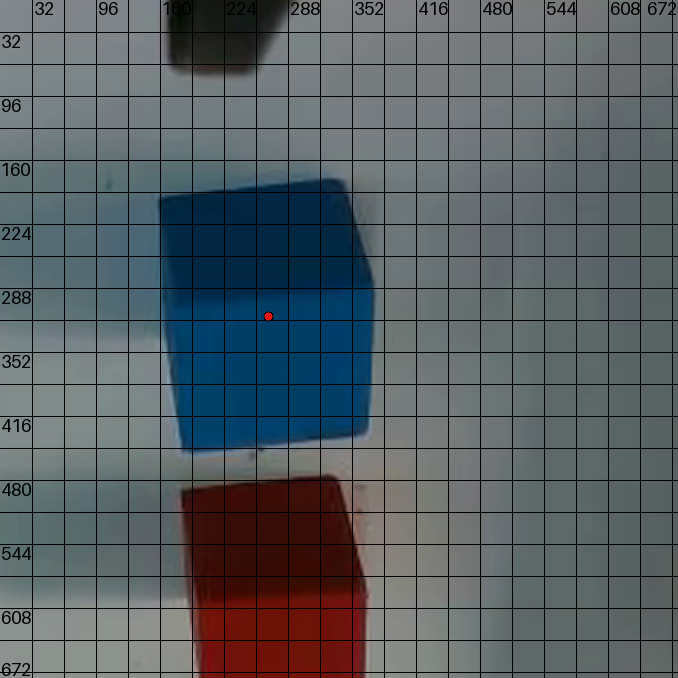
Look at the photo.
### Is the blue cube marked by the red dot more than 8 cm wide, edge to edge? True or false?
false

